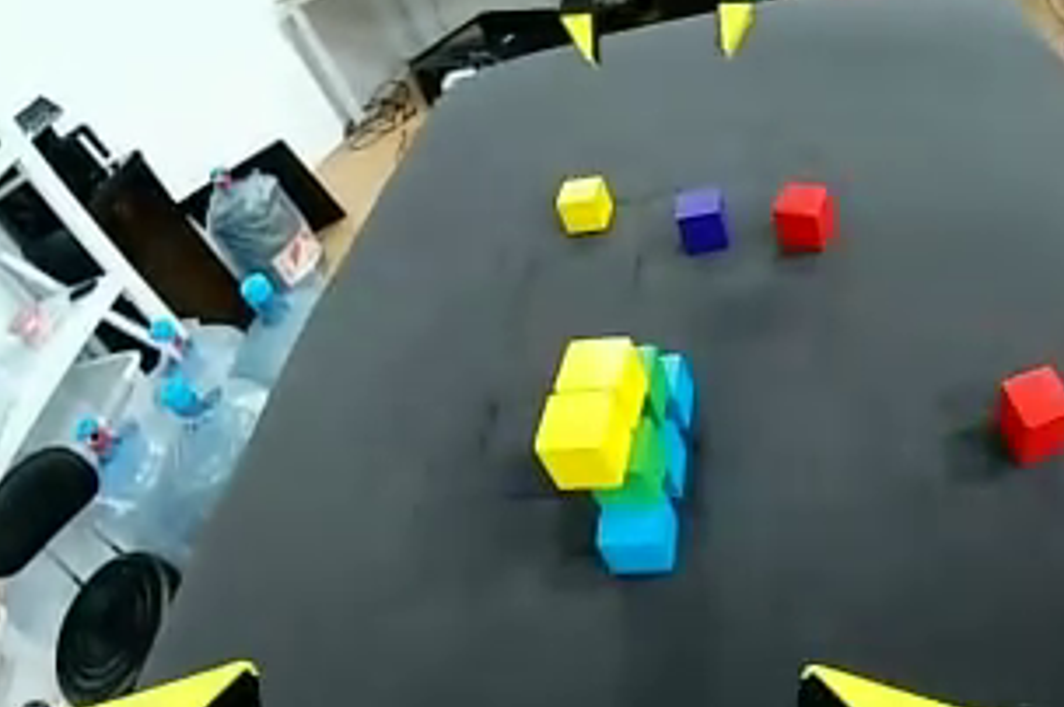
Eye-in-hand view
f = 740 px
Question: I need the width of the yellow cube at pixel <586, 435>. Spell it out.
Answer: four centimetres

Question: If I'm looking through this camera, how far away is the yellow cube at pixel <586, 435>? Spell it out.
Answer: thirty centimetres

Question: How far away from the viewer does the red cube at pixel <1037, 418> sit? Spell it out.
Answer: twenty-eight centimetres

